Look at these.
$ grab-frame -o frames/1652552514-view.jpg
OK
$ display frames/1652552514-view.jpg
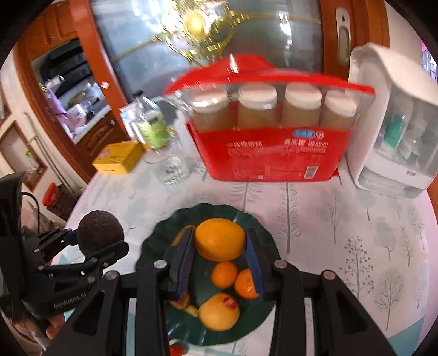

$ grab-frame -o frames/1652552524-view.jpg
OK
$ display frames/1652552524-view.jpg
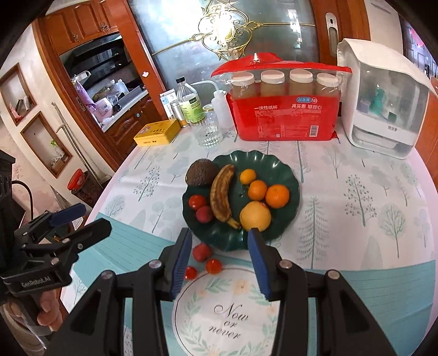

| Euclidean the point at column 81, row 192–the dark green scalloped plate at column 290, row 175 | 1487 millimetres. |
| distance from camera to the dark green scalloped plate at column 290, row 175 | 326 millimetres. |
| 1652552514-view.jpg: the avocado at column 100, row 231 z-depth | 137 millimetres. |
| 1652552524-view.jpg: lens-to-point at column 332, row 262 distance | 219 millimetres. |
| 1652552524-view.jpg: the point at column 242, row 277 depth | 252 millimetres. |
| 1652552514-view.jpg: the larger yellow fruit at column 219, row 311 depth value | 167 millimetres. |
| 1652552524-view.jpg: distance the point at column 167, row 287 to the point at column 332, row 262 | 279 millimetres. |
